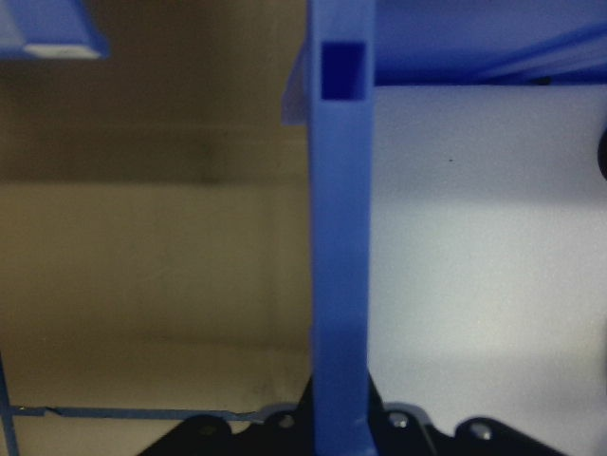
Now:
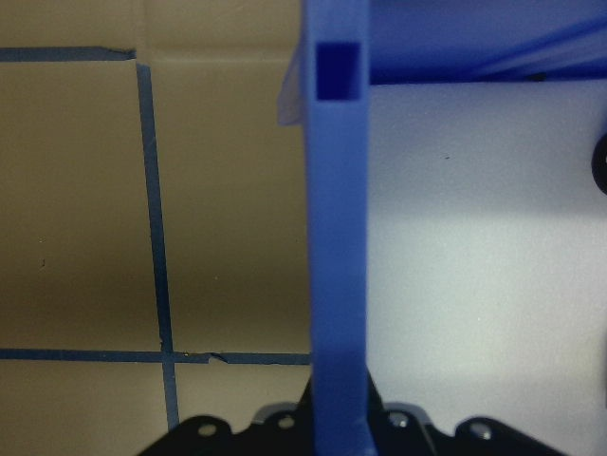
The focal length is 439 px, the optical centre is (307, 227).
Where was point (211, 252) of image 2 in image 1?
[37, 313]
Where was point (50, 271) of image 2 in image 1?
out of view
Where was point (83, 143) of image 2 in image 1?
out of view
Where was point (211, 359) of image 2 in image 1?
[46, 412]
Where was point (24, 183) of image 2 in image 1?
out of view
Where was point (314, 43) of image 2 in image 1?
moved
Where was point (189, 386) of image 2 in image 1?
[28, 437]
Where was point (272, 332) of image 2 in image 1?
[103, 389]
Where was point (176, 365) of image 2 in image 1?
[15, 417]
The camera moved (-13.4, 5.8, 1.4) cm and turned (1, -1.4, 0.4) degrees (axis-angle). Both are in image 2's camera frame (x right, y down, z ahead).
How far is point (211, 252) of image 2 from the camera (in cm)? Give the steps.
Same point in image 1: (37, 313)
Lens distortion: small
With the camera's turn undone = (37, 313) rotated by (-1, 1.4, -0.4) degrees = (51, 322)
Disparity in x = 51 - 211 = -160 px
Pixels from centre = 51 - 307 = -256 px
Depth = (focal length * move right - pixels from centre * move ahead) / disparity = (439 * (-13.4) - (-256) * 1.4) / (-160) = (-5882.6 - (-358.4)) / (-160) = -5524.2 / (-160) = 34.5 cm
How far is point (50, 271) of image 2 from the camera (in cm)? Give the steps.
Same point in image 1: out of view, so can't triangulate
Depth ~ 35.4 cm
